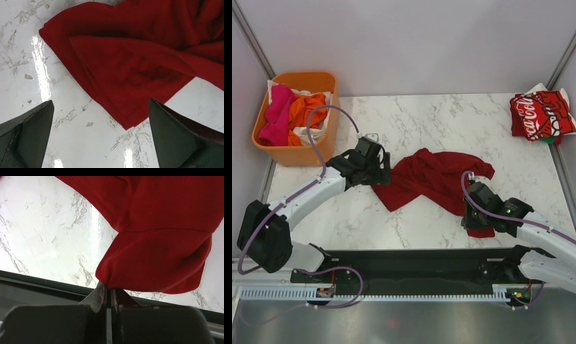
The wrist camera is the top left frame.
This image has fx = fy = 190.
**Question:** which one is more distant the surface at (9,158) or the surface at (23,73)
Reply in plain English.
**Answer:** The surface at (23,73), I'd say.

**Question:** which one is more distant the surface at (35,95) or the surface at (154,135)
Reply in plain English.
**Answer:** The surface at (35,95), I'd say.

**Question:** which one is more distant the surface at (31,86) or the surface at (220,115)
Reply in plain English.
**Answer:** The surface at (220,115), I'd say.

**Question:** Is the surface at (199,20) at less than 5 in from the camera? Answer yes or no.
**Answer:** No

